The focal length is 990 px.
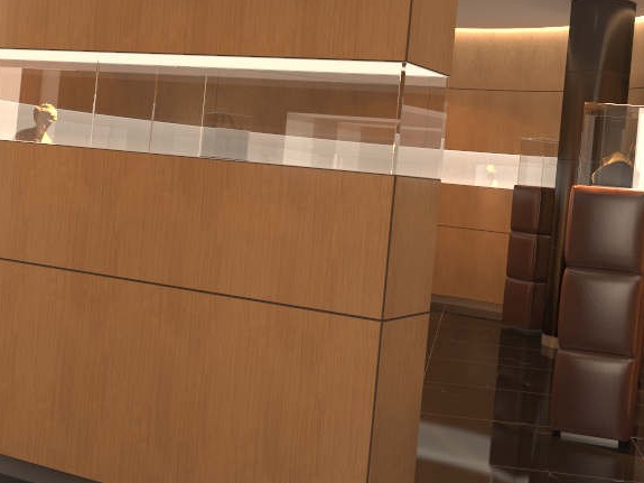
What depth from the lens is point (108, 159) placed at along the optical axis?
415 centimetres

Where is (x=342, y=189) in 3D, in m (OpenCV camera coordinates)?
(0.07, -0.19, 3.60)

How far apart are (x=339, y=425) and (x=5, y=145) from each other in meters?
1.99

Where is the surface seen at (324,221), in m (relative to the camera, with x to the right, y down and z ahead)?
(0.01, -0.07, 3.64)

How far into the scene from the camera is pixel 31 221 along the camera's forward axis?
14.3ft

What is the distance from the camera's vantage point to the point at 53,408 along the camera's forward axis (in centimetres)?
431

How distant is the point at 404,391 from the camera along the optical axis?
3749 millimetres

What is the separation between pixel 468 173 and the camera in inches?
463

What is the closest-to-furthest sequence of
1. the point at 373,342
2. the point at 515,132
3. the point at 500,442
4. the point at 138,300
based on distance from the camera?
the point at 373,342 → the point at 138,300 → the point at 500,442 → the point at 515,132

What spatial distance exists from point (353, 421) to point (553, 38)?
330 inches

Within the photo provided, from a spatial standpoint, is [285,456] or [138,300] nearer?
[285,456]

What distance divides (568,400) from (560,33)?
243 inches

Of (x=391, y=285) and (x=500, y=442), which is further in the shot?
(x=500, y=442)

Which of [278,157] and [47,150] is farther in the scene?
[47,150]

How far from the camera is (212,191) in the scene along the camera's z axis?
3890mm

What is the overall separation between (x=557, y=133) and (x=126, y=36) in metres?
7.68

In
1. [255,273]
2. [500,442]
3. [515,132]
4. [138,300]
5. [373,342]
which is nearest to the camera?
[373,342]

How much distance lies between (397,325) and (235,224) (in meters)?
0.74

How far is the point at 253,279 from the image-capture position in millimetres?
3798

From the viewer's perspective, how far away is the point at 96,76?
165 inches

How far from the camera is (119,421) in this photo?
4.13m

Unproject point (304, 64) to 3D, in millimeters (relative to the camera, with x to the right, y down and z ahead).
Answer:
(-67, -660, 3681)

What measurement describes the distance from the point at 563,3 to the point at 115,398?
6900 millimetres
